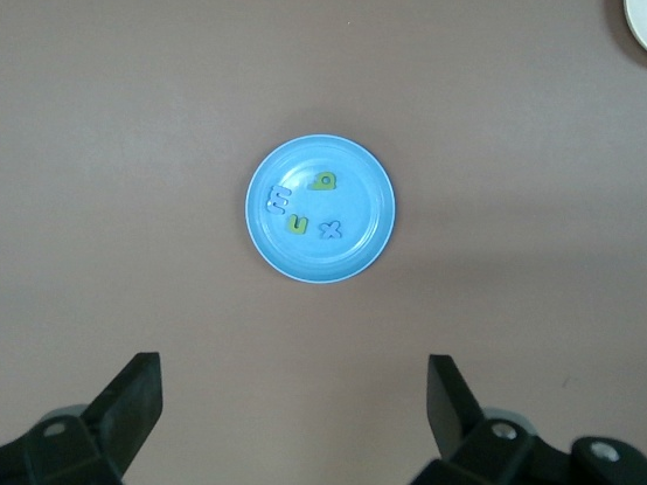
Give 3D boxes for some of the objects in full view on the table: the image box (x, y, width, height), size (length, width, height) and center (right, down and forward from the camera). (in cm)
blue plate: [245, 134, 150, 149]; [19.5, 19.4, 2.2]; [-0.4, -4.6, 61.8] cm

